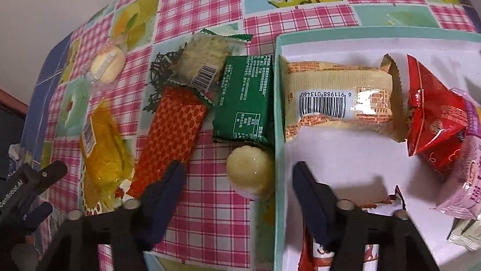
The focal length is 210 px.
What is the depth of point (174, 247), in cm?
15.5
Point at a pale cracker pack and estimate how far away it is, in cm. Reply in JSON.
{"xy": [206, 60], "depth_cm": 19.1}
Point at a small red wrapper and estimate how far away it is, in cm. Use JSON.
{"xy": [307, 259], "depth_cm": 10.0}
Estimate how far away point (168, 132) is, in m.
0.19
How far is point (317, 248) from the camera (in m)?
0.10
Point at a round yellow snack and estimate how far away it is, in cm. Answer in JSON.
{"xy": [249, 171], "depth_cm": 12.9}
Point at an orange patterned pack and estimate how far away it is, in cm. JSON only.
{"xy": [168, 138], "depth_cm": 18.7}
